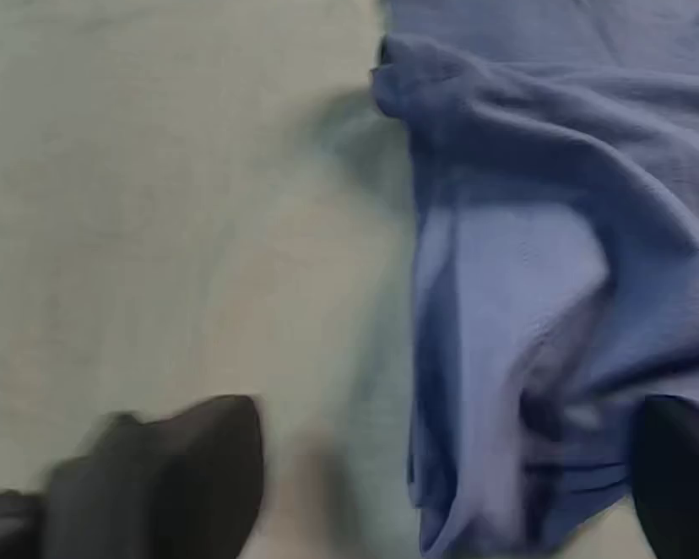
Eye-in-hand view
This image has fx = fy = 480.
[INFO] pixel (539, 182) range from camera: 6 inches
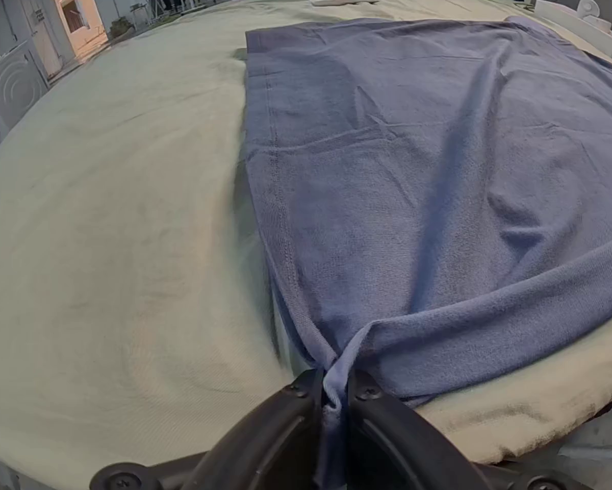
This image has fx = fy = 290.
[INFO] pixel (243, 177) range from camera: 7 inches
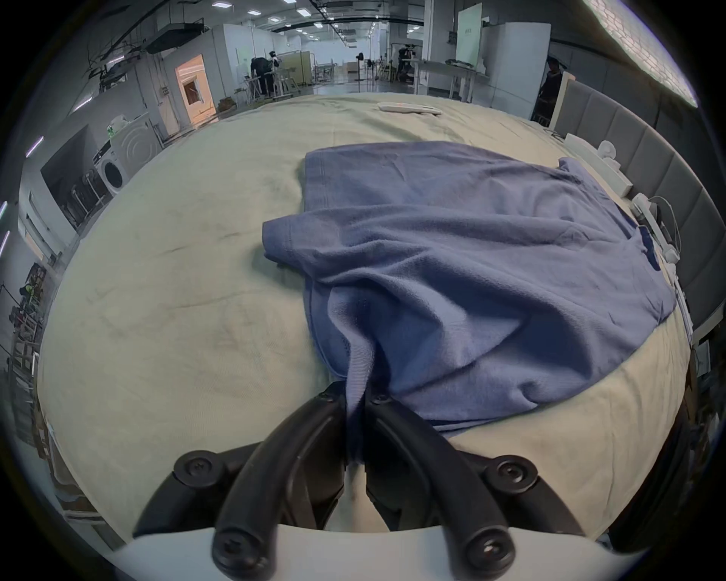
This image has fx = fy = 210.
[INFO] pixel (548, 254) range from camera: 5 inches
